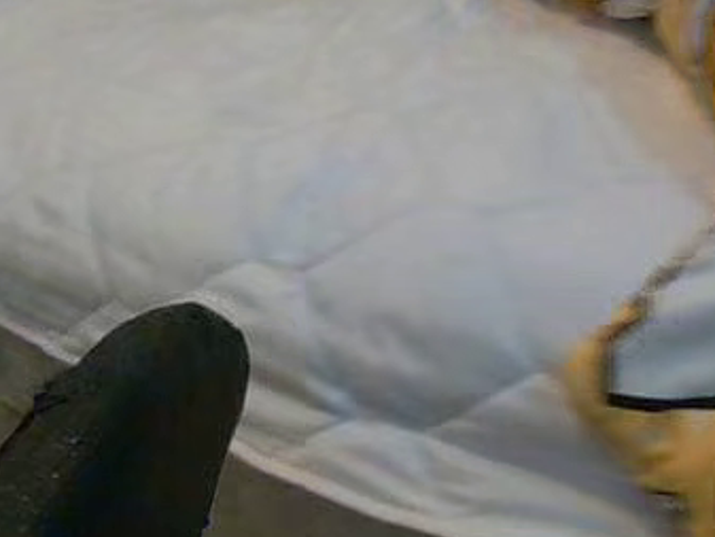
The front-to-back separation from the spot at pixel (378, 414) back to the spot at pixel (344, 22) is 0.23 m.
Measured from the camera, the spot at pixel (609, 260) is 0.38 m away.
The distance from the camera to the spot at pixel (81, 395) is 0.08 m.
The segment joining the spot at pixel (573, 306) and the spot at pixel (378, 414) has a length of 0.11 m.
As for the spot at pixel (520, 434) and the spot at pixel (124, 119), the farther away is the spot at pixel (124, 119).
